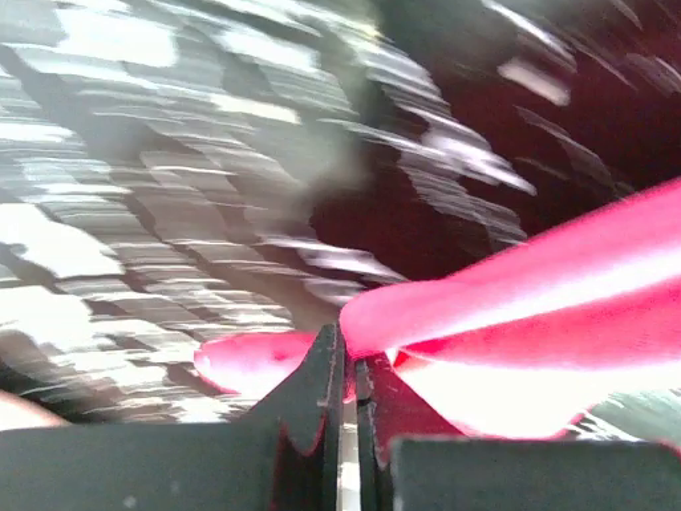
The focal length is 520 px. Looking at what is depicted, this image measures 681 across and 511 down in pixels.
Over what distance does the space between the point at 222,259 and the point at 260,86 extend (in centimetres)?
8.3

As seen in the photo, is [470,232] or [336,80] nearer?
[336,80]

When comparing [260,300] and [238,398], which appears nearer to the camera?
[260,300]

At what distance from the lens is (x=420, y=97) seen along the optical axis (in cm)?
17.2

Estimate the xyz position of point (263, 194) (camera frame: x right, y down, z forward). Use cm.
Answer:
(-3.0, -2.4, 20.7)

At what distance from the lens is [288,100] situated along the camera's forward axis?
0.181 meters

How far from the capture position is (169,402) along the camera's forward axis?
313 mm

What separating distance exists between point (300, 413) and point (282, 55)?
128 millimetres

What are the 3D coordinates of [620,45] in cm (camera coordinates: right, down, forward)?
(8.3, -6.2, 15.1)

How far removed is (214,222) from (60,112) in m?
0.070

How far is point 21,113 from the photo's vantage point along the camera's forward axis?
20.5 centimetres

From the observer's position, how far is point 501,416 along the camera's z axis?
0.629 ft

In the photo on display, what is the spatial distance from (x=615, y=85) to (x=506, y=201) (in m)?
0.051

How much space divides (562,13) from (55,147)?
19.2 cm

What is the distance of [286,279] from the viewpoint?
233 millimetres

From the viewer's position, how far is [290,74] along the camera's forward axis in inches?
6.92

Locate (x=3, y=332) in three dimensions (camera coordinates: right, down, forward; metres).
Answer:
(-0.192, 0.044, 0.299)

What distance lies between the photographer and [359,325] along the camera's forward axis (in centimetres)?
13.2

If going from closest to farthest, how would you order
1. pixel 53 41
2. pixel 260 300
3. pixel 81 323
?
1. pixel 53 41
2. pixel 260 300
3. pixel 81 323

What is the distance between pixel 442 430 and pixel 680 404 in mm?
222

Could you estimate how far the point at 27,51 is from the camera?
0.619 feet

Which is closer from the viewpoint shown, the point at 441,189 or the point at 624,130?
the point at 624,130

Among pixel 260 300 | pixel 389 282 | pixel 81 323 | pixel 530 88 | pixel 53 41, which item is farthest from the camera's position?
pixel 81 323
